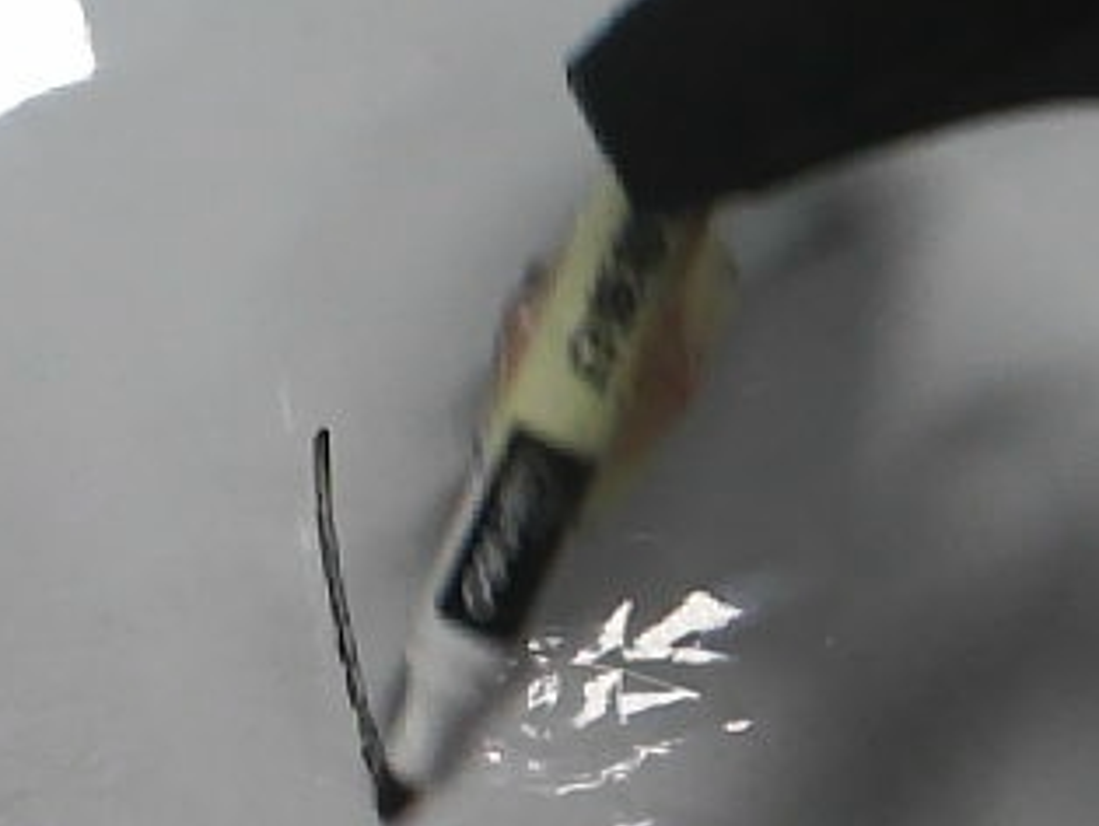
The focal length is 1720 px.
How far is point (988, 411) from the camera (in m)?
0.31
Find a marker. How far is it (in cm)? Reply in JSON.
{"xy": [624, 267], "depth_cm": 21.5}
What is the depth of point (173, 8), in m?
0.26
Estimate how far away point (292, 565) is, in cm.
24.5
